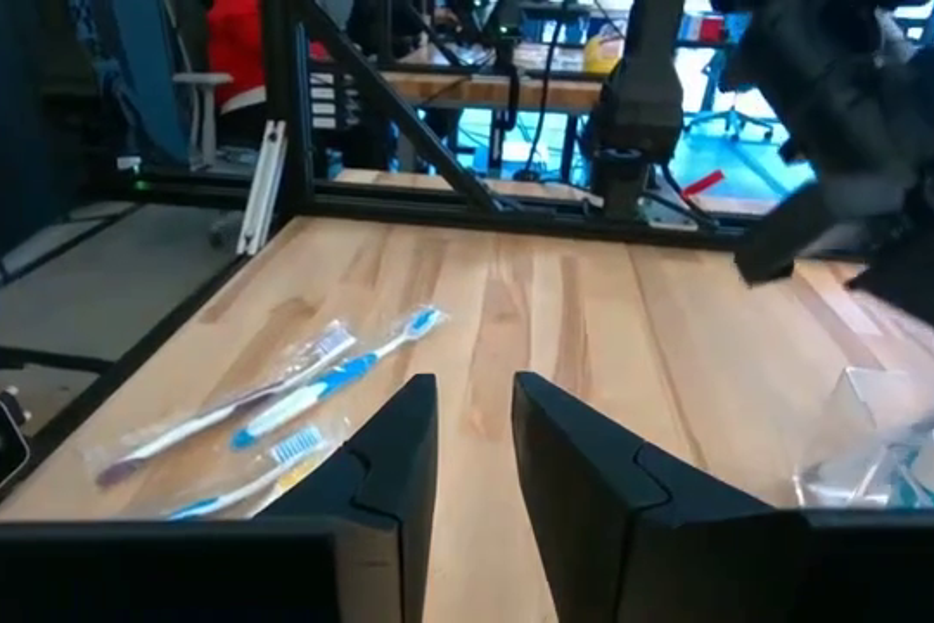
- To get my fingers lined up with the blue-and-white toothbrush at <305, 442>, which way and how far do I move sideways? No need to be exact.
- 8 cm to the left, more or less.
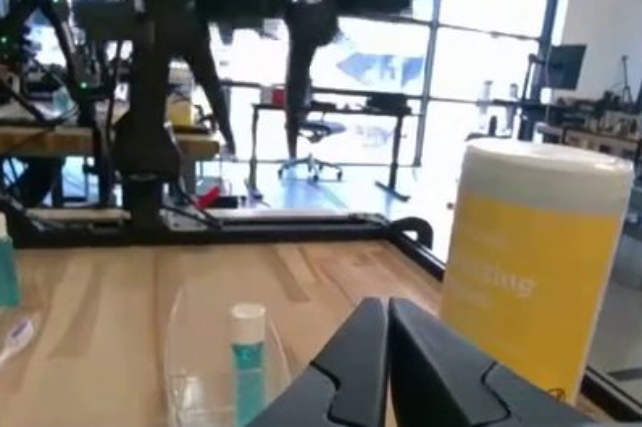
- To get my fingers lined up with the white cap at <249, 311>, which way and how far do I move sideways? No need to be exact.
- 7 cm to the left, more or less.
